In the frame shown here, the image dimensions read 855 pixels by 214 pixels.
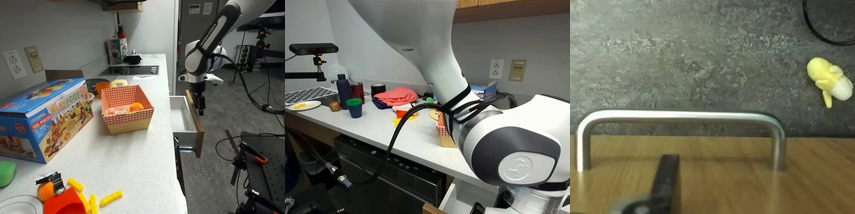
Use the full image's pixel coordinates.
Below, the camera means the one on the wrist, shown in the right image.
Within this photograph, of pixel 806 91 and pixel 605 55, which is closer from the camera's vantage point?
pixel 605 55

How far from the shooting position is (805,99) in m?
0.978

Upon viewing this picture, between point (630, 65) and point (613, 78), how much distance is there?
4.7 centimetres

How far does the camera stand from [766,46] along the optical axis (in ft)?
3.105

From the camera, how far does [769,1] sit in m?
0.931

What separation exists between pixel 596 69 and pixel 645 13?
0.534 feet

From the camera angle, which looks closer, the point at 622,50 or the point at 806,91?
the point at 622,50

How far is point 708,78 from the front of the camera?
943mm

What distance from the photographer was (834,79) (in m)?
0.934

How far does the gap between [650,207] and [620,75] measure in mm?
827

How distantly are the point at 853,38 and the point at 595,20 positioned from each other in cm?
58.3

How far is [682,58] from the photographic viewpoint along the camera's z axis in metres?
0.928

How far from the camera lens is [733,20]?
0.929 metres

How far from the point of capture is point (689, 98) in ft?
3.100

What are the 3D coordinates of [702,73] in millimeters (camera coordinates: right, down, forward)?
(-23, -76, 940)

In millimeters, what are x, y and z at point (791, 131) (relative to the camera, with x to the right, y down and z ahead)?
(189, 59, 987)
